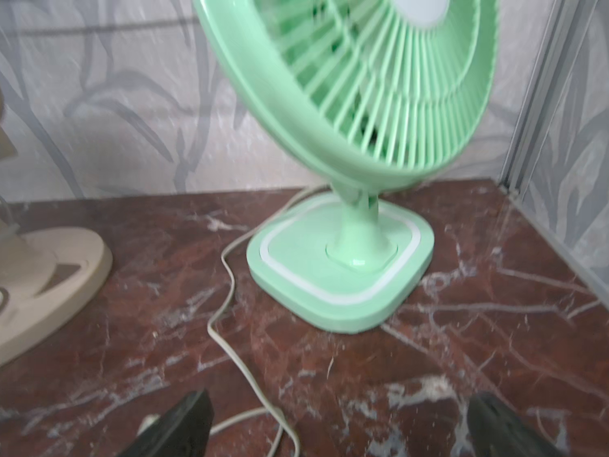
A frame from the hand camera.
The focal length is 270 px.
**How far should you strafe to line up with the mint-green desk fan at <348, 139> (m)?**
right 0.005

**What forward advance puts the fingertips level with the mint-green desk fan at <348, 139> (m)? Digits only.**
0.084

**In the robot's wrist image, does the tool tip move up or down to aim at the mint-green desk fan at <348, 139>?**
up

